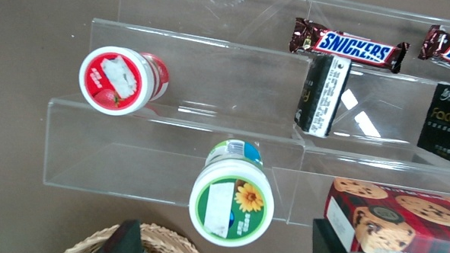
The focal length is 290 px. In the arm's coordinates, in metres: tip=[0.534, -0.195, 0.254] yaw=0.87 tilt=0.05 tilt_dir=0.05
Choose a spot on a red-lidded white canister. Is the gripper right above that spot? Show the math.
Red-lidded white canister: at (119, 78)
Spot straight below the gripper: (229, 199)
Error right in the image ≈ -0.085 m
Error up in the image ≈ 0.076 m
Image right, in the arm's axes = (cos(yaw), sin(yaw)) = (cos(0.87), sin(0.87)) = (0.645, 0.764)
Image up, in the arm's axes = (-sin(yaw), cos(yaw)) = (-0.764, 0.645)
Move = error right × image right + error up × image up = -0.085 × (0.645, 0.764) + 0.076 × (-0.764, 0.645) = (-0.113, -0.016) m
Target = tip + move = (0.534, -0.195) + (-0.113, -0.016) = (0.421, -0.211) m
Distance to move = √((-0.113)² + (-0.016)²) = 0.114 m
Lined up (within 0.02 m)? 0.114 ≥ 0.02, so no
